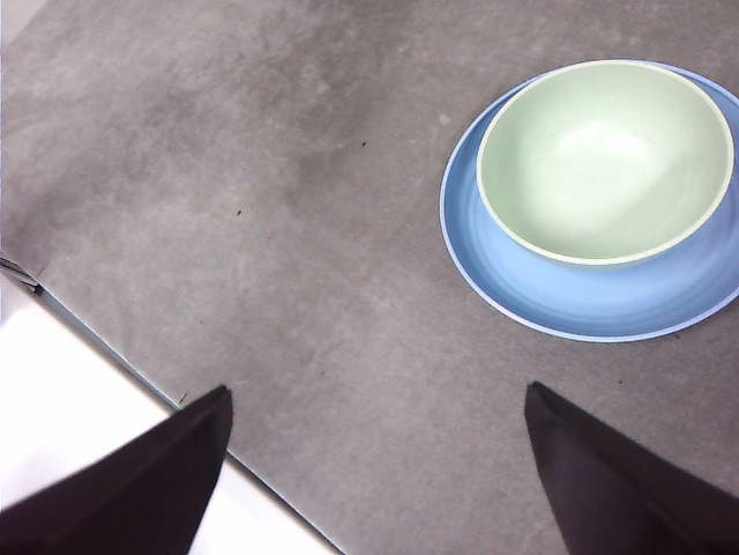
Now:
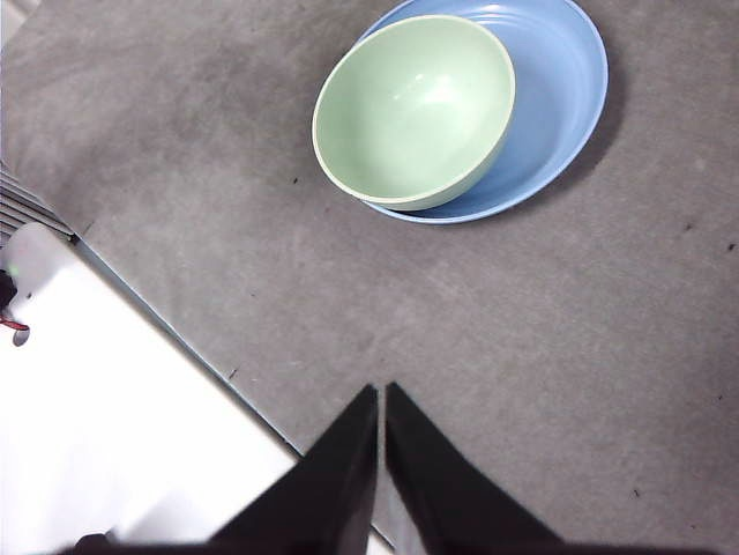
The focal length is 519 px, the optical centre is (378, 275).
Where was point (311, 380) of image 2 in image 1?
[257, 398]
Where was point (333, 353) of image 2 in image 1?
[277, 370]
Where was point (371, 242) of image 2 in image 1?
[310, 264]
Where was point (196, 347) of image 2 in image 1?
[147, 375]
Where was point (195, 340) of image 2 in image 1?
[146, 368]
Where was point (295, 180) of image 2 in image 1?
[239, 212]
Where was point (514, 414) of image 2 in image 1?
[443, 413]
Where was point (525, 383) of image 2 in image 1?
[452, 383]
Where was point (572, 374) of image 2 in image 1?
[493, 371]
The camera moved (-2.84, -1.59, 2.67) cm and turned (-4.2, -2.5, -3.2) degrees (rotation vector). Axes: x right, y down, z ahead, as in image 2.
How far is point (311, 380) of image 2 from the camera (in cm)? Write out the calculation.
Same point in image 1: (257, 398)
Lens distortion: small
Without the rotation = (257, 398) rotated by (4.2, 2.5, 3.2) degrees = (277, 351)
Shift in x = 277 - 311 = -34 px
Pixels from centre = 277 - 378 = -101 px
Depth = (focal length · move right - pixels from centre · move ahead) / shift = (519 · (-2.84) - (-101) · 2.67) / (-34) = (-1473.96 - (-269.67)) / (-34) = -1204.29 / (-34) = 35.4 cm
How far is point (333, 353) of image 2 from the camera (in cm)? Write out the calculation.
Same point in image 1: (277, 370)
Lens distortion: small
Without the rotation = (277, 370) rotated by (4.2, 2.5, 3.2) degrees = (297, 326)
Shift in x = 297 - 333 = -36 px
Pixels from centre = 297 - 378 = -81 px
Depth = (focal length · move right - pixels from centre · move ahead) / shift = (519 · (-2.84) - (-81) · 2.67) / (-36) = (-1473.96 - (-216.27)) / (-36) = -1257.69 / (-36) = 34.9 cm
